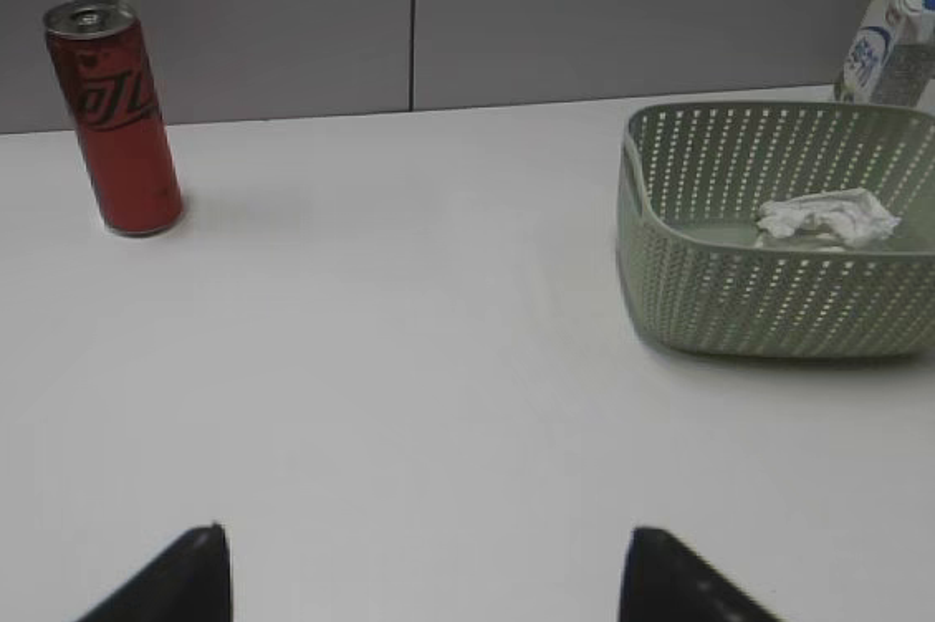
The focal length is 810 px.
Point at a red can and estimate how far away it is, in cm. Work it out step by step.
Pixel: (111, 116)
Edges: (75, 130), (158, 103)
Span in the image = sqrt((158 - 75)^2 + (130 - 103)^2) = 87 px
Real span ≈ 5.2 cm
Distance from the camera = focal length * real span / span in the image = 810 * 5.2 / 87 = 48.4 cm
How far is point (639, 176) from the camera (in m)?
0.45
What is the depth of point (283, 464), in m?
0.41
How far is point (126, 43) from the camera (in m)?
0.46
